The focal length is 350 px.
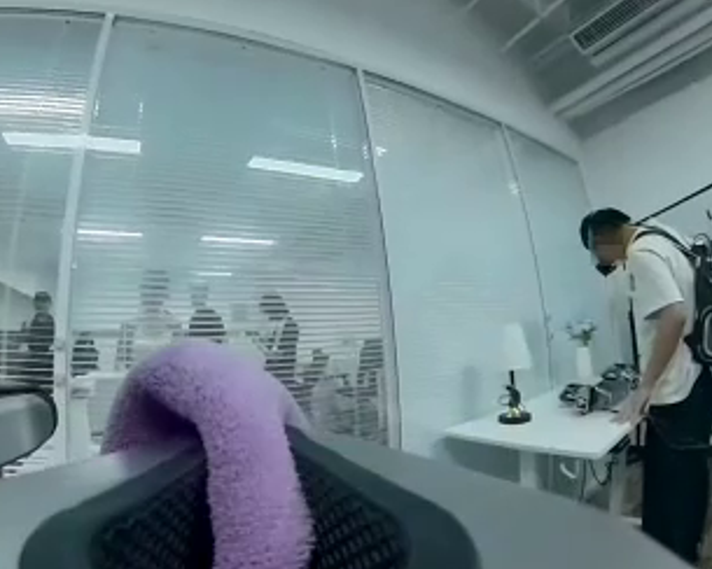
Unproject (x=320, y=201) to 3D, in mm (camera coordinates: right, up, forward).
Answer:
(-124, 311, 1308)

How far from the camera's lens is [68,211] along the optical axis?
2.640 ft

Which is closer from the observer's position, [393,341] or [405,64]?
[393,341]

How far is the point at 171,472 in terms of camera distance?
0.073m

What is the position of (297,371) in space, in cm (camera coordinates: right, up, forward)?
(-18.6, -29.4, 116.0)

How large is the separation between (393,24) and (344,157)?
1.065m

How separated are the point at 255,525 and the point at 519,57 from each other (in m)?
3.517

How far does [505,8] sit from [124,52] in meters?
2.761

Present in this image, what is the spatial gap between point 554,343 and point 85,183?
240.4 centimetres

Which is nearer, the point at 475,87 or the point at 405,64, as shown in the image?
the point at 405,64

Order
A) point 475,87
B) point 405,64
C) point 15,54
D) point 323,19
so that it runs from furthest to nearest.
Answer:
point 475,87 → point 405,64 → point 323,19 → point 15,54

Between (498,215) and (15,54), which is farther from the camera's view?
(498,215)

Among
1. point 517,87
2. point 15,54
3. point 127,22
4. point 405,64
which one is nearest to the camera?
point 15,54

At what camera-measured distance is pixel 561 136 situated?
271.9cm

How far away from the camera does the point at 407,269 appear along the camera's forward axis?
4.904 ft

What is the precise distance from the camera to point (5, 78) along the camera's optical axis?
2.266 feet

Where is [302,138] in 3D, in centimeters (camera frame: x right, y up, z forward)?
(-19.1, 57.0, 130.5)

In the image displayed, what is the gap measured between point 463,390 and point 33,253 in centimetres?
171.2

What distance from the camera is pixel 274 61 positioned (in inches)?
50.67

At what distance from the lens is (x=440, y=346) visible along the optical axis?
153.2cm

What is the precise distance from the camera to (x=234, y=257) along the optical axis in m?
1.087

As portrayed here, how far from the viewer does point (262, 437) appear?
8.5cm

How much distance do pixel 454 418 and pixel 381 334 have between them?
525mm
